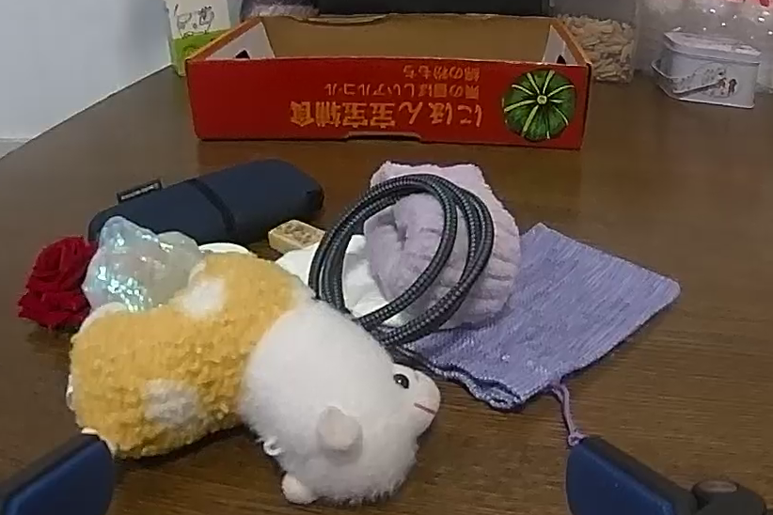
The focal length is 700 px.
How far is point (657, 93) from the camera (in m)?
0.678
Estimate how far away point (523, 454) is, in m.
0.254
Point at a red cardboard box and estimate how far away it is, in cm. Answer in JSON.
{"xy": [489, 80], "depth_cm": 51.1}
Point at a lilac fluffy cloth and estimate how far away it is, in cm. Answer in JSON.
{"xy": [405, 232], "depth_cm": 30.0}
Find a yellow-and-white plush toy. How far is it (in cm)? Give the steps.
Location: (248, 347)
Edge pixels: (81, 327), (431, 420)
Span in the image = √((431 - 81)² + (420 - 327)²) = 362 px
Physical span ≈ 13.3 cm
Distance from the camera = focal length · physical span / span in the image = 700 · 13.3 / 362 = 25.7 cm
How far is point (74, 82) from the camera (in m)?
1.049
